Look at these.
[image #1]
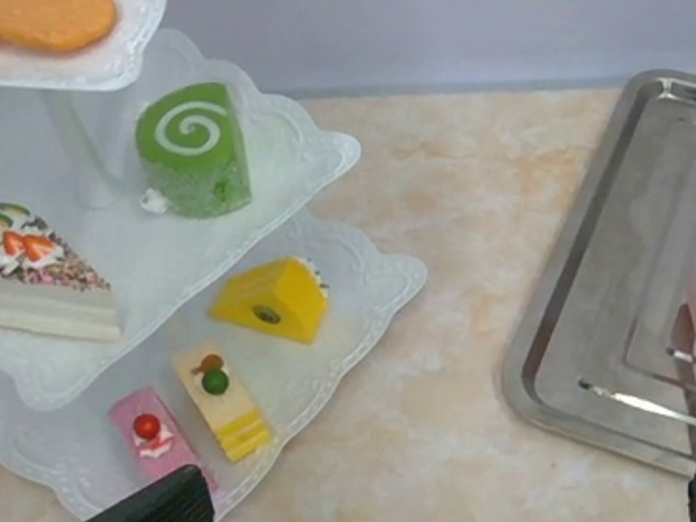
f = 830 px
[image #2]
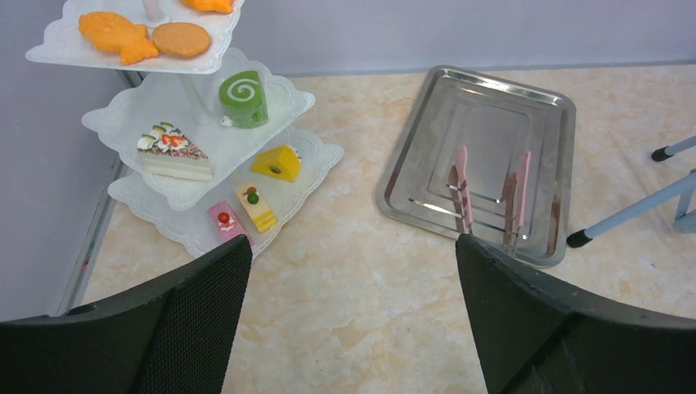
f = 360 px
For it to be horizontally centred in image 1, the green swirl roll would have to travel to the right.
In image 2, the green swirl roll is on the left.
